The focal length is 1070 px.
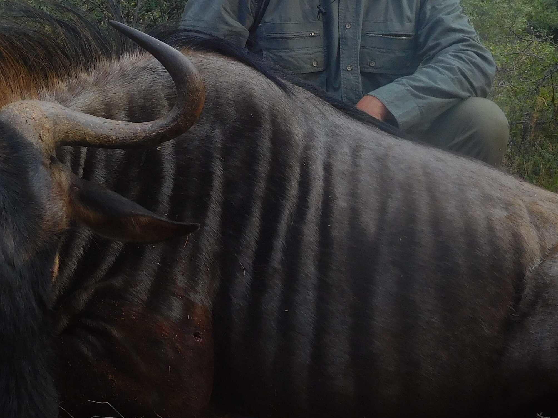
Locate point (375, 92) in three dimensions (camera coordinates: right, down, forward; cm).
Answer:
(40, -49, 451)

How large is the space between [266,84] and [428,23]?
1.51 metres

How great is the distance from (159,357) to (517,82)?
18.0ft

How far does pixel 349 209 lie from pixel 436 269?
34cm

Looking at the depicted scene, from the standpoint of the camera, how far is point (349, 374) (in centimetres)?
351

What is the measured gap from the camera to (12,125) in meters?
3.08

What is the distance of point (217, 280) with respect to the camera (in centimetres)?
352

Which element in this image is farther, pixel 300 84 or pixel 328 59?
pixel 328 59

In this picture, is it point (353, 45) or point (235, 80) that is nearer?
point (235, 80)

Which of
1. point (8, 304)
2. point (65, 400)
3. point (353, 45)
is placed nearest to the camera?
point (8, 304)

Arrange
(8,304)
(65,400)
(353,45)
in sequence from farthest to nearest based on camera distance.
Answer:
(353,45) → (65,400) → (8,304)

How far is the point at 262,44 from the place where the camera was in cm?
493

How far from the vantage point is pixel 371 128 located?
3.85m

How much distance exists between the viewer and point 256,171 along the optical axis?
3594mm

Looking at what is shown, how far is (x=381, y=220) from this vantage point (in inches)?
141

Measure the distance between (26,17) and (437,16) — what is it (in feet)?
6.61

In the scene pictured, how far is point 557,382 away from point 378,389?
0.55 meters

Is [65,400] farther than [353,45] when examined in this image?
No

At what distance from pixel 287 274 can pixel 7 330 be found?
1.06 meters

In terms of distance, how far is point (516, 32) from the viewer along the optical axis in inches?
441

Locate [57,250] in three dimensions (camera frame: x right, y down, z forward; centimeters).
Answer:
(-63, 12, 305)

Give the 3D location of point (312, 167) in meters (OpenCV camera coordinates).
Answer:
(0.11, -0.14, 3.64)

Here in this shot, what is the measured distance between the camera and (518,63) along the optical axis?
8.47 meters
